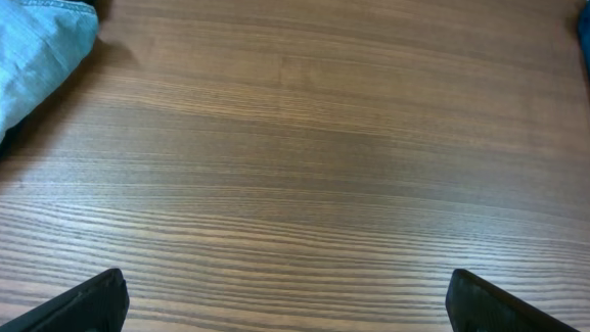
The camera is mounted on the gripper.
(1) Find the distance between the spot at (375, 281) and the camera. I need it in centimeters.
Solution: around 36.4 centimeters
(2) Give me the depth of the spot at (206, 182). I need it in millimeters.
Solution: around 365 millimeters
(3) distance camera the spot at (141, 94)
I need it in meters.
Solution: around 0.386 meters
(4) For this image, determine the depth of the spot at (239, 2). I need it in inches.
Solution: around 18.1 inches
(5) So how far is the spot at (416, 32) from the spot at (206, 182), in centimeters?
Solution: around 38.4 centimeters
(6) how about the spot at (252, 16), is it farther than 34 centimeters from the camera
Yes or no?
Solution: yes
